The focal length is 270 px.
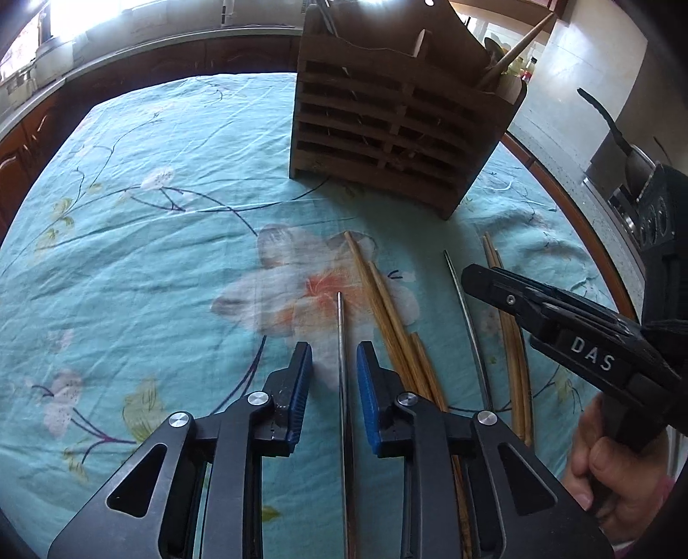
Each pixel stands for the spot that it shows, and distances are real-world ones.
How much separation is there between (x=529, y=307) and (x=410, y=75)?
0.476ft

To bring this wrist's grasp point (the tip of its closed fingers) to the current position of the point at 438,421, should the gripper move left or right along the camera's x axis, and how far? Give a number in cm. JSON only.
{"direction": "right", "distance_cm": 3.2}

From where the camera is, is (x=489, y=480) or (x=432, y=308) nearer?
(x=489, y=480)

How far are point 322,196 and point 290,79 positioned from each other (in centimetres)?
31.5

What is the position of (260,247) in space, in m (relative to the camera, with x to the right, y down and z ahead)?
(-0.043, -0.021, 0.156)

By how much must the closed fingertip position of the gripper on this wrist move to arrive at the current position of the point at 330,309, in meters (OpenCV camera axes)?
(0.000, -0.020, 0.013)

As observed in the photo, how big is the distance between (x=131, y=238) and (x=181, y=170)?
0.253ft

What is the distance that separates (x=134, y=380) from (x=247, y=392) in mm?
61

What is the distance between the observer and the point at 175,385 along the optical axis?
0.342ft

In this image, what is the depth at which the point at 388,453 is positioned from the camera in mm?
66

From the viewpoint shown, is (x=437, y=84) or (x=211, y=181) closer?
(x=437, y=84)

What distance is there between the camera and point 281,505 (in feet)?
0.28

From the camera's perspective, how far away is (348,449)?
0.11m

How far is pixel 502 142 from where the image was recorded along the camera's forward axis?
43.7 centimetres

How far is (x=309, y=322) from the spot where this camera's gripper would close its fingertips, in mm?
19

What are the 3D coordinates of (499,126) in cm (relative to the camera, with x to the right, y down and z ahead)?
(11.5, -10.6, 13.0)

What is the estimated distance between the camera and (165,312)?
0.12 metres

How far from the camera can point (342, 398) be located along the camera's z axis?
11.9 centimetres

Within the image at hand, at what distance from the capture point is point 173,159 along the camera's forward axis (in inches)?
7.45

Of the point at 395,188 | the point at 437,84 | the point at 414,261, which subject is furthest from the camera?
the point at 395,188

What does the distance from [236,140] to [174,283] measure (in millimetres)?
161

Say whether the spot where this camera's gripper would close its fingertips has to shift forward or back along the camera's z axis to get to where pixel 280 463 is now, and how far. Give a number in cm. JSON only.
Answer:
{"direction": "back", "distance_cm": 3.4}

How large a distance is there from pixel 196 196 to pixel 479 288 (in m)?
0.20

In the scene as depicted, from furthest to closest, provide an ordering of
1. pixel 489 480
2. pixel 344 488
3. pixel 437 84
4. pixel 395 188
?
1. pixel 395 188
2. pixel 437 84
3. pixel 344 488
4. pixel 489 480

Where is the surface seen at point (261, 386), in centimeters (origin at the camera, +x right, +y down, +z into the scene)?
(-3.2, 4.9, 11.5)

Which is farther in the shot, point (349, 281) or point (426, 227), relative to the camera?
point (426, 227)

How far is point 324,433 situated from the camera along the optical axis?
0.11 meters
